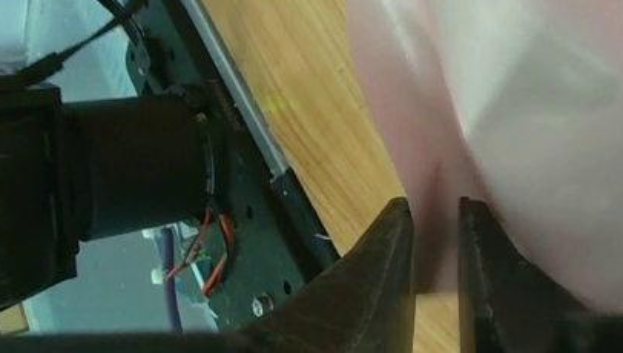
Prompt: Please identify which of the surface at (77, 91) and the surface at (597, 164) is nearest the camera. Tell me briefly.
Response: The surface at (597, 164) is closer.

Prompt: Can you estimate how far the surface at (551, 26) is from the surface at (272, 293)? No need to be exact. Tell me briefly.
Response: Roughly 20 centimeters in a straight line.

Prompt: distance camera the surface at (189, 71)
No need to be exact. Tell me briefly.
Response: Estimated at 34 centimeters.

